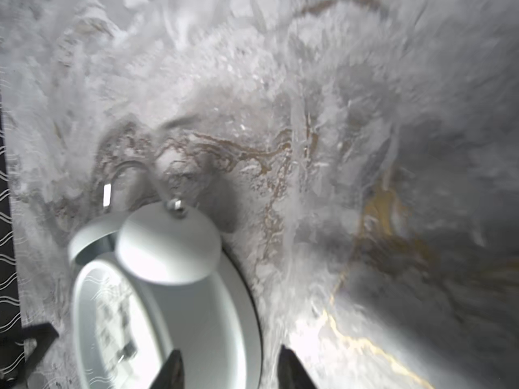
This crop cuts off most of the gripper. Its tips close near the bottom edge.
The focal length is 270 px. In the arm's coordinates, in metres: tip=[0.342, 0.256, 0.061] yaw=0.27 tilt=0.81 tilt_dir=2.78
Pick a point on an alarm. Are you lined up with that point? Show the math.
Alarm: at (176, 311)
Going straight down, the gripper lands at: (298, 323)
Gap right in the image ≈ -0.040 m
Gap up in the image ≈ 0.007 m
Image right, in the arm's axes = (cos(yaw), sin(yaw)) = (cos(0.27), sin(0.27)) = (0.964, 0.267)
Image up, in the arm's axes = (-sin(yaw), cos(yaw)) = (-0.267, 0.964)
Move = gap right × image right + gap up × image up = -0.040 × (0.964, 0.267) + 0.007 × (-0.267, 0.964) = (-0.040, -0.004) m
Goal = tip + move = (0.342, 0.256) + (-0.040, -0.004) = (0.302, 0.252) m
Distance to move = √((-0.040)² + (-0.004)²) = 0.040 m
Lined up (within 0.02 m)? 0.040 ≥ 0.02, so no
